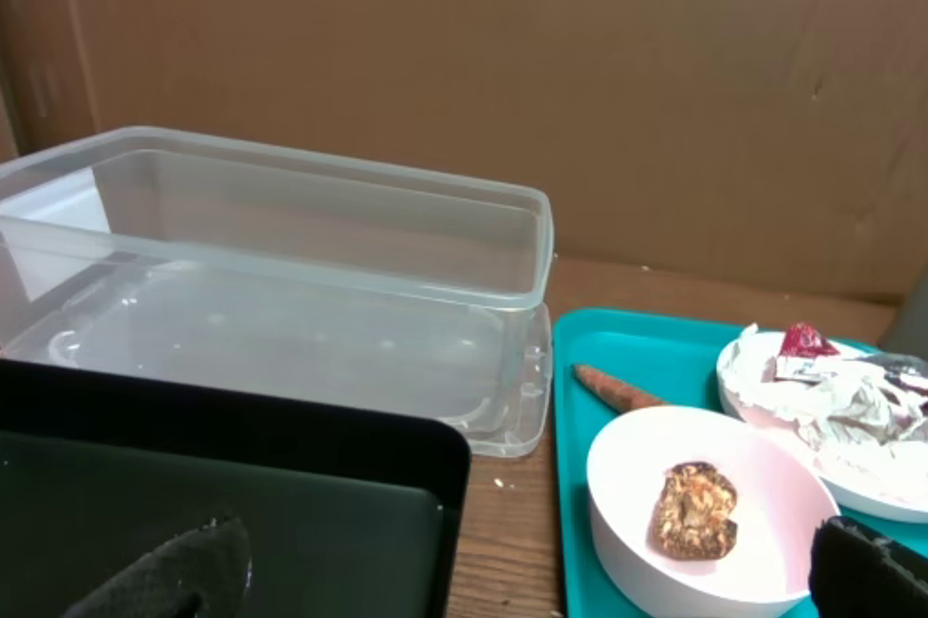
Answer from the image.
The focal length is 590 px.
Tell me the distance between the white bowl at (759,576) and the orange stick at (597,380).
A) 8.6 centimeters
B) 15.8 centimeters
B
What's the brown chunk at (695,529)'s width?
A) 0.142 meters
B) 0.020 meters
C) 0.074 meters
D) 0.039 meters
D
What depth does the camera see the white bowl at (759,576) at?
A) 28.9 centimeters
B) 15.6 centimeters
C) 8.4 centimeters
A
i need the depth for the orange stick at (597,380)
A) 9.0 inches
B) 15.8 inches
B
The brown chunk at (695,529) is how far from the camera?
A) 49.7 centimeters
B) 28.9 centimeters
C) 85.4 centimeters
B
